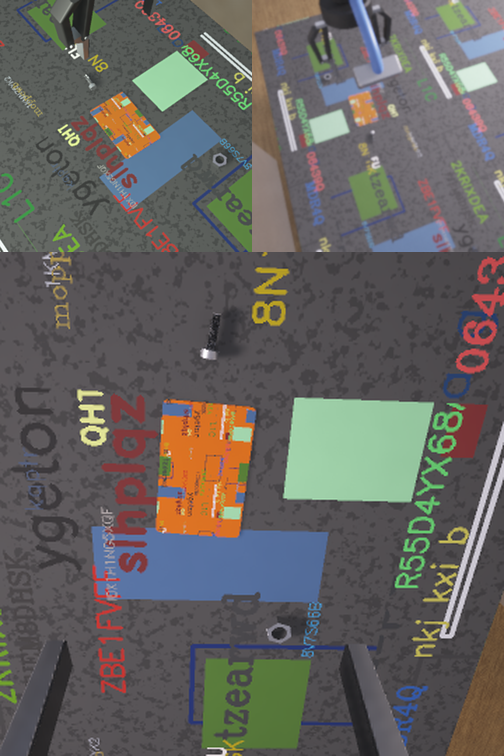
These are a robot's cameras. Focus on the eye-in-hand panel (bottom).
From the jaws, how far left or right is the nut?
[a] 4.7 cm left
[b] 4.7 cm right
[b] 4.7 cm right
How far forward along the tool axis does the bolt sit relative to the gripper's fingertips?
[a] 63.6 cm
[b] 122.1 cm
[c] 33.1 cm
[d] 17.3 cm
[d] 17.3 cm
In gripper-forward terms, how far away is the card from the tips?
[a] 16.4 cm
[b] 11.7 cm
[a] 16.4 cm
